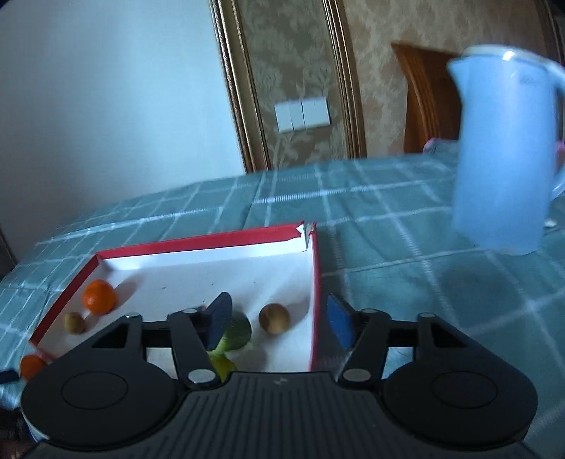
* **camera range to the spot at pixel x=182, y=216:** 46.3 cm
* **farther of the spot at pixel x=150, y=33 and the spot at pixel x=416, y=174:** the spot at pixel x=150, y=33
* **camera proximity the spot at pixel x=499, y=282 vs the spot at pixel x=171, y=151:** the spot at pixel x=499, y=282
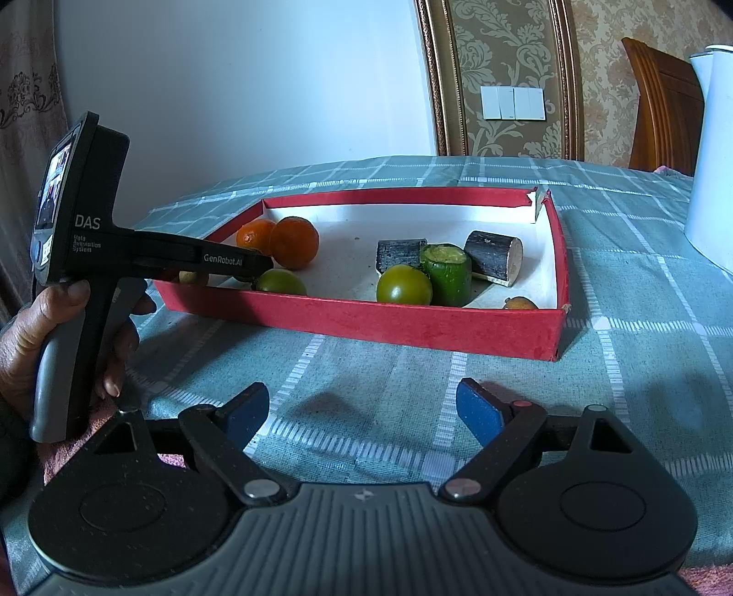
* **camera range to the spot at pixel x=331, y=17:** 66.5 cm
* **farther of the spot at pixel x=165, y=388 and the spot at pixel x=307, y=251:** the spot at pixel x=307, y=251
* **camera proximity the spot at pixel x=470, y=30 vs the spot at pixel x=195, y=78:** the spot at pixel x=470, y=30
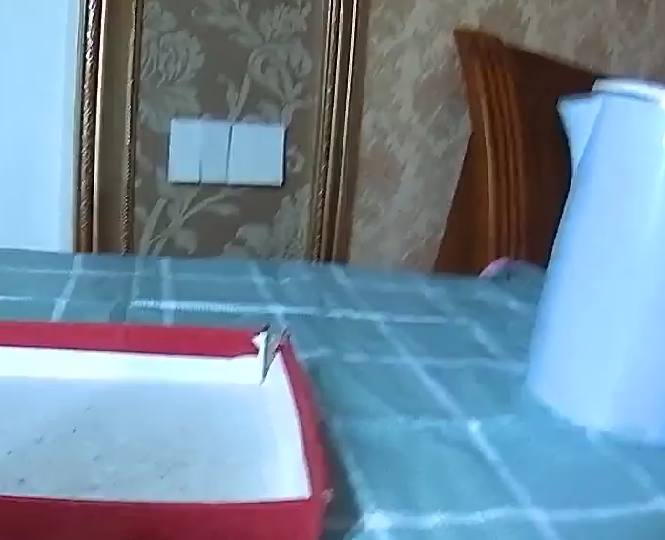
* **camera range to the spot at pixel x=549, y=389:** 47.6 cm
* **farther of the spot at pixel x=32, y=181 and the spot at pixel x=19, y=259:** the spot at pixel x=32, y=181
* **camera proximity the spot at pixel x=162, y=204 vs the spot at pixel x=192, y=516:** the spot at pixel x=192, y=516
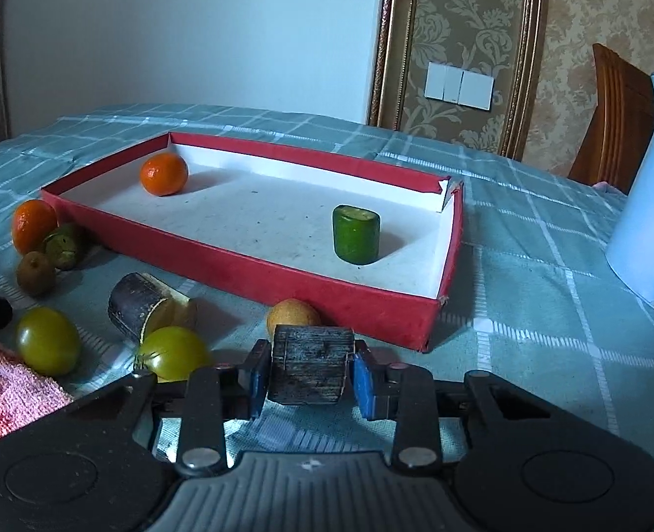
* **camera range to the spot at pixel x=571, y=331:** 21.1 cm
* **farther of the spot at pixel x=352, y=279 and the spot at pixel x=523, y=161:** the spot at pixel x=523, y=161
* **camera proximity the spot at pixel x=322, y=340 vs the spot at pixel x=335, y=181:** the spot at pixel x=322, y=340
